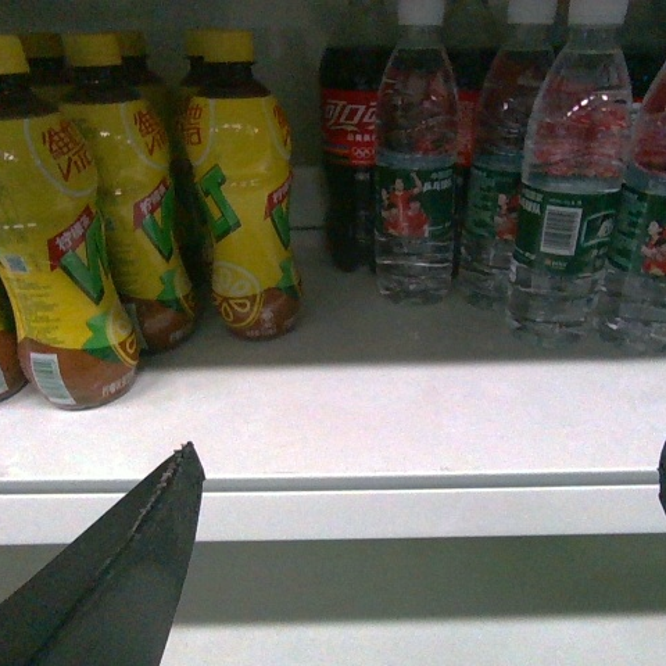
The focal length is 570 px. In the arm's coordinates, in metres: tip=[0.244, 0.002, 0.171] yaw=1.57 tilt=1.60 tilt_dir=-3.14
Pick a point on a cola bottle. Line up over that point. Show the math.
Cola bottle: at (348, 153)
Where the gripper would land: below the picture
Error right in the picture ≈ -0.032 m
Error up in the picture ≈ 0.410 m
Picture right, in the arm's axes = (cos(yaw), sin(yaw)) = (cos(1.57), sin(1.57)) = (0.001, 1.000)
Picture up, in the arm's axes = (-sin(yaw), cos(yaw)) = (-1.000, 0.001)
Move = error right × picture right + error up × picture up = -0.032 × (0.001, 1.000) + 0.410 × (-1.000, 0.001) = (-0.410, -0.032) m
New position = tip + move = (0.244, 0.002) + (-0.410, -0.032) = (-0.166, -0.030) m
Distance to move = √((-0.410)² + (-0.032)²) = 0.411 m
Lined up already (within 0.02 m)? 0.411 ≥ 0.02, so no
